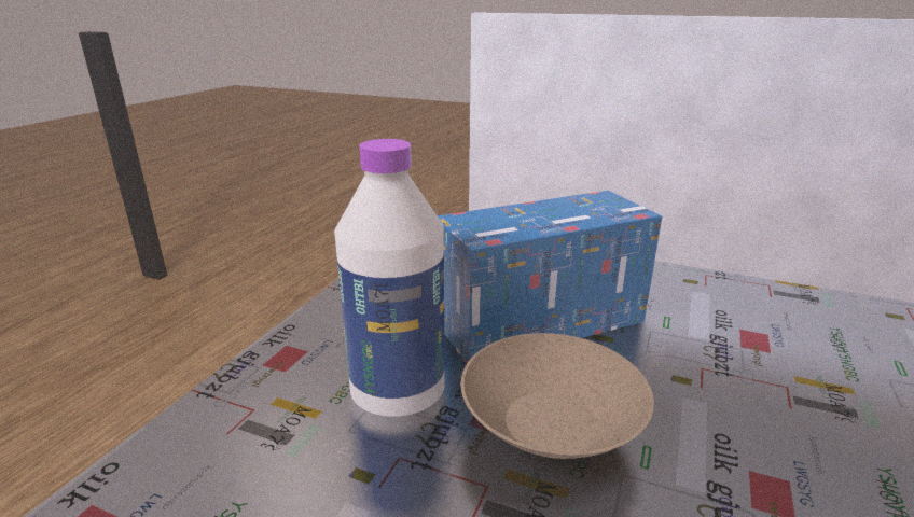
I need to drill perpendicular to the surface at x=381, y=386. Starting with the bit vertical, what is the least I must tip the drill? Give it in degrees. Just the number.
90
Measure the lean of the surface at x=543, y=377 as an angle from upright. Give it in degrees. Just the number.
46
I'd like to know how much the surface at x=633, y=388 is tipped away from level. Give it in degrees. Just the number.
50
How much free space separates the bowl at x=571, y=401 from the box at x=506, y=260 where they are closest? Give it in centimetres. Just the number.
2.2
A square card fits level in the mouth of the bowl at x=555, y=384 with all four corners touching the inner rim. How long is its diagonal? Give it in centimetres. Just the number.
11.3
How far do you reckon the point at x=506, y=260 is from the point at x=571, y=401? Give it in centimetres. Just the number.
10.6
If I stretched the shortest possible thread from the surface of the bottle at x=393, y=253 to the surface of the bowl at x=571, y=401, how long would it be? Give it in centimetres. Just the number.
2.1
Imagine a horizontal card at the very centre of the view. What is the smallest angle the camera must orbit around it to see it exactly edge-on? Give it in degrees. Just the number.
25
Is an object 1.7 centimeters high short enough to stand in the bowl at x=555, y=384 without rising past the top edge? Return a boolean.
True
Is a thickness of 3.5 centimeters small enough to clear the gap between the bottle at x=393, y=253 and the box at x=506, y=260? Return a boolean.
False
